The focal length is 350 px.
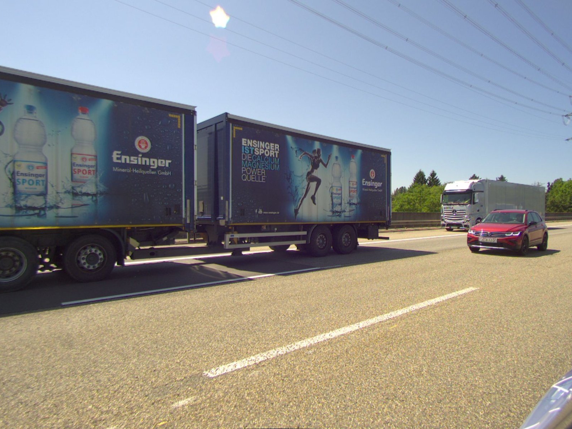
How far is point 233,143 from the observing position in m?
9.39

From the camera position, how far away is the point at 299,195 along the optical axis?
11.0 meters

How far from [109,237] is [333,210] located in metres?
6.86

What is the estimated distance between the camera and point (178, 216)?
839 cm

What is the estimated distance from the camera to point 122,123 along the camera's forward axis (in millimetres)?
7593

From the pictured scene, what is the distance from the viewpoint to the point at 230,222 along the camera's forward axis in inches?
367

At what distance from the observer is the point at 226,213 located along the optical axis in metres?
9.23

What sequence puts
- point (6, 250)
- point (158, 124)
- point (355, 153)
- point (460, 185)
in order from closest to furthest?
1. point (6, 250)
2. point (158, 124)
3. point (355, 153)
4. point (460, 185)

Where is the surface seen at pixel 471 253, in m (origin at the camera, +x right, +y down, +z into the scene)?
(6.63, 1.35, 12.84)

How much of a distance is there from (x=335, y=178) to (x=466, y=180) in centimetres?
2033

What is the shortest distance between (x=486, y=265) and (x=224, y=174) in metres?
7.67

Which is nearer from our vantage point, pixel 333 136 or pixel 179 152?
pixel 179 152

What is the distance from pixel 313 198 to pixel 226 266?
3.67m

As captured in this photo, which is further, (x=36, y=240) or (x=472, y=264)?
(x=472, y=264)

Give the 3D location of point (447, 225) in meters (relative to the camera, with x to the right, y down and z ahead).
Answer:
(12.72, 0.79, 28.32)

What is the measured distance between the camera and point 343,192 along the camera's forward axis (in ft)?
40.4

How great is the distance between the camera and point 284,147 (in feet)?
34.6

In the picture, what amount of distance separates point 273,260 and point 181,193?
3.49m

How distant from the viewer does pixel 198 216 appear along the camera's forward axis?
8690 mm

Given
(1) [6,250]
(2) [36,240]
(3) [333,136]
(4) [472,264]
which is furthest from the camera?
(3) [333,136]

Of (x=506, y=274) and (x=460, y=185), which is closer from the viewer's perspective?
(x=506, y=274)

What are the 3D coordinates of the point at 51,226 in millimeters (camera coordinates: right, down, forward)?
(-4476, 213, 6683)

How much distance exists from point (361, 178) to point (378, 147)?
5.31 ft
